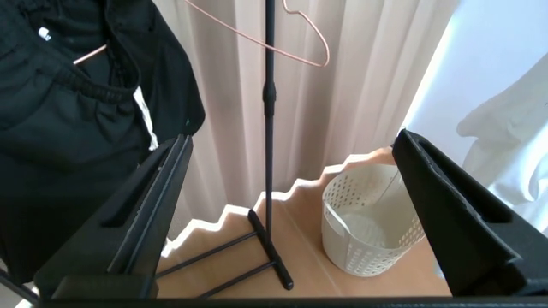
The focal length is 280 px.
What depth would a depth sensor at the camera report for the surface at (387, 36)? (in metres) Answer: About 1.07 m
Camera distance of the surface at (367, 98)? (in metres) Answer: About 1.28 m
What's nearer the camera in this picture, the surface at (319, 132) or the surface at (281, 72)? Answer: The surface at (281, 72)
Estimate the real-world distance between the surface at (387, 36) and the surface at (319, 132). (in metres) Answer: About 0.47 m
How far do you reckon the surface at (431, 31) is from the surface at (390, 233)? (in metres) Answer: About 0.89 m
